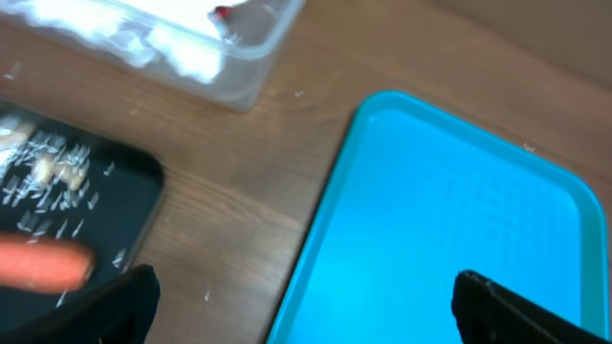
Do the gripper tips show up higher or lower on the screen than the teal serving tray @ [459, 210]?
lower
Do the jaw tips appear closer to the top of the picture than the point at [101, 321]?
yes
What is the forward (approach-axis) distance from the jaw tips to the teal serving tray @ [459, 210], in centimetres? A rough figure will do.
about 20 centimetres
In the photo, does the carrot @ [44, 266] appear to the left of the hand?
yes
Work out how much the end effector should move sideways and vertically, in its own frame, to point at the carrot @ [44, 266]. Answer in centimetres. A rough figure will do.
18 centimetres to the left / 8 centimetres down
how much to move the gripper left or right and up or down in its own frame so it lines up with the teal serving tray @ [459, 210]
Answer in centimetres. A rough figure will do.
16 centimetres to the right / 11 centimetres down
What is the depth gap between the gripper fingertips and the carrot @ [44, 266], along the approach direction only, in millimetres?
about 87 millimetres
